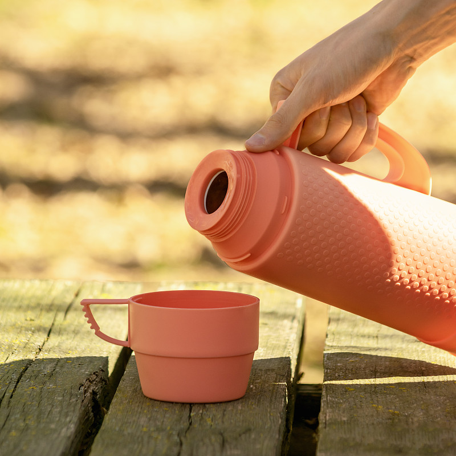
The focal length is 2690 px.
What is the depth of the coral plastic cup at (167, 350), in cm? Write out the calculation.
Edge pixels: (85, 317), (259, 317)
Actual span ≈ 12.4 cm
Span in the image = 259 - 85 = 174 px
Depth = focal length × actual span / span in the image = 2690 × 12.4 / 174 = 191.7 cm
